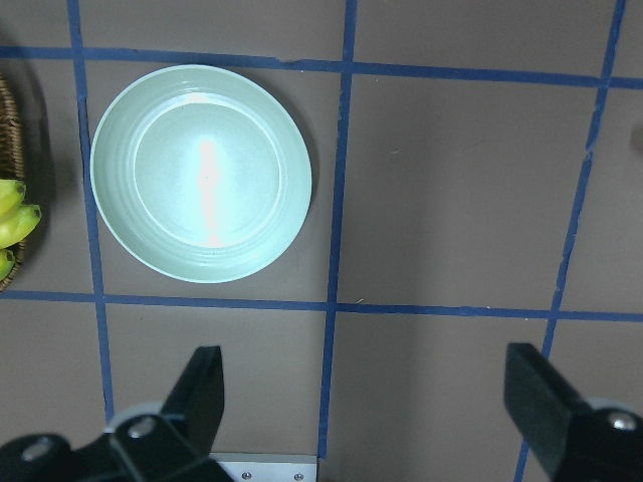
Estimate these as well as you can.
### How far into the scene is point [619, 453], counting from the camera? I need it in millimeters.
I'd say 89mm.

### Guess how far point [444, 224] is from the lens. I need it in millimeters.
About 471mm.

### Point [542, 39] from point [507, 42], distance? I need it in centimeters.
Close to 3.1cm.

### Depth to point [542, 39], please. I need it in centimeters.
42.3cm from the camera.

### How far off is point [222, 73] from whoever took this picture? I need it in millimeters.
It's roughly 400mm from the lens.

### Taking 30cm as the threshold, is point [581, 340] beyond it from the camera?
yes

